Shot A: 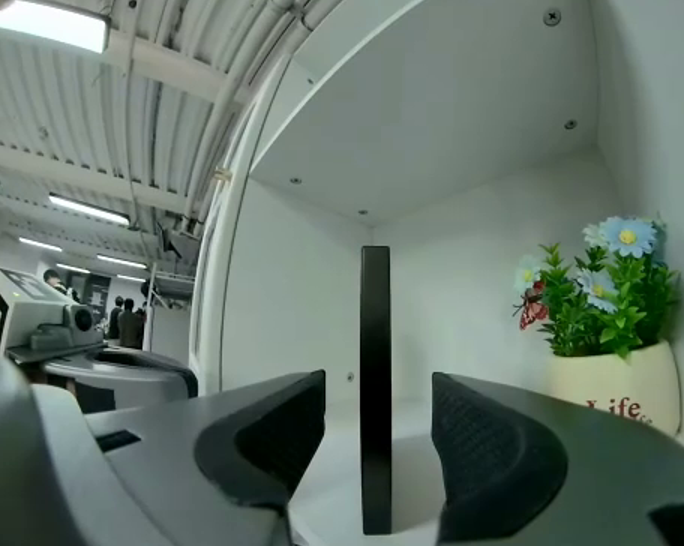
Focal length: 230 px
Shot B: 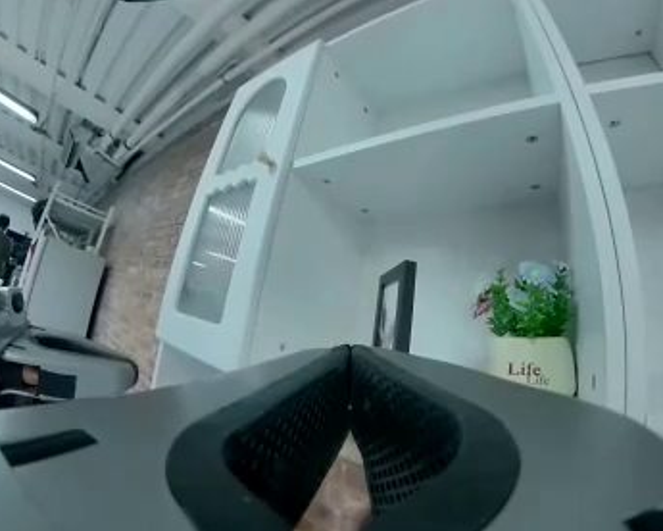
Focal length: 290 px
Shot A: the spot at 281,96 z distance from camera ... 34 centimeters.
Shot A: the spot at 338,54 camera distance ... 35 centimeters.
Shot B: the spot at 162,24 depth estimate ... 141 centimeters.
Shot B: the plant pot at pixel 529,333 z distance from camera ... 31 centimeters.
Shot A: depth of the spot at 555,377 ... 12 centimeters.
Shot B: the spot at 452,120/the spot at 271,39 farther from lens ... The spot at 271,39.
